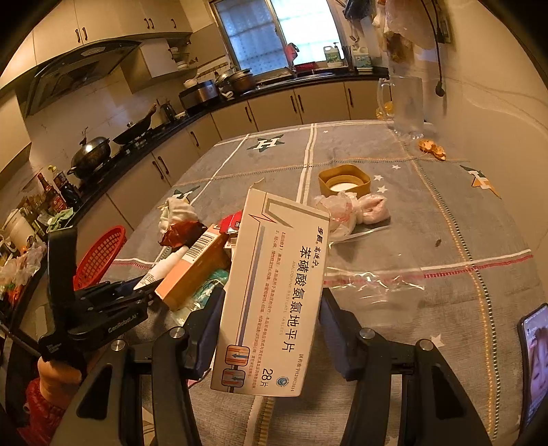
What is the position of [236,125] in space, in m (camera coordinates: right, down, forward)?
(-0.273, -0.914, 1.543)

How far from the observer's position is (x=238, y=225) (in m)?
0.21

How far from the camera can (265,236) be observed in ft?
0.35

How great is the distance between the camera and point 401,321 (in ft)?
0.47

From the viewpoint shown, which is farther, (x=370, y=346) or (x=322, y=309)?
(x=322, y=309)

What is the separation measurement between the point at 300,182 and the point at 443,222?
0.23 m

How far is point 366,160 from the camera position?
0.34m

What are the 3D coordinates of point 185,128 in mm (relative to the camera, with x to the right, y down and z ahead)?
(-598, -769, 1267)

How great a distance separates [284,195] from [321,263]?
0.740ft

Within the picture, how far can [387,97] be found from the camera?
1058 millimetres

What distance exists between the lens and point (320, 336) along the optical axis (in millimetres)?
161

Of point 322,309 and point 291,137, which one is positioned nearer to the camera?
point 322,309

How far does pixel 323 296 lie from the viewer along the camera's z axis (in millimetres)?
106

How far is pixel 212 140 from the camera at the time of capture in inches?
61.34

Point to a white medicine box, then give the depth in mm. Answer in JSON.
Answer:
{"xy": [274, 292], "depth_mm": 102}

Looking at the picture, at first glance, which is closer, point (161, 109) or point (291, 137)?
point (291, 137)

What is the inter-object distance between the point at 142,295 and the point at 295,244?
6.85 inches

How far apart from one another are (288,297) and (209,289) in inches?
4.87
